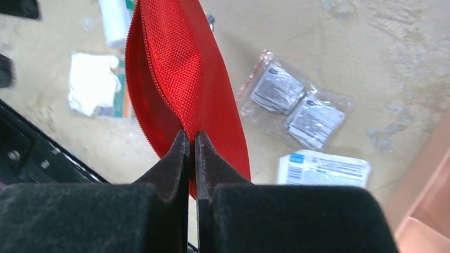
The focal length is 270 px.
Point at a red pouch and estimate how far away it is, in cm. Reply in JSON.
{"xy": [182, 98], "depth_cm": 13.0}
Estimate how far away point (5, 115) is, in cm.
43.1
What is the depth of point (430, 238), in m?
0.28
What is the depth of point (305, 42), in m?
0.33
